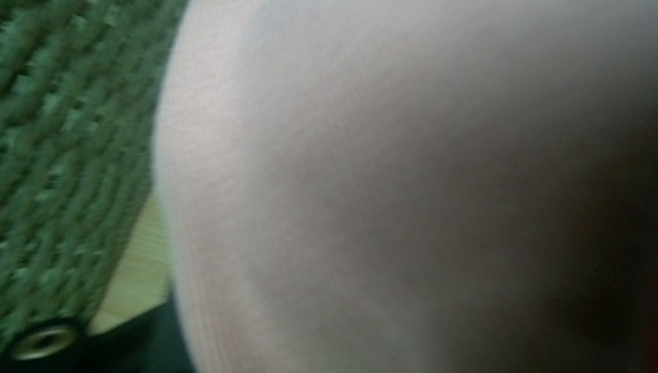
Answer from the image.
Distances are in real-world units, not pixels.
the spot at 150,80–the spot at 111,259 distance:
7.6cm
the spot at 25,178 camera distance:
10.0cm
the spot at 83,233 camera depth:
12.7cm
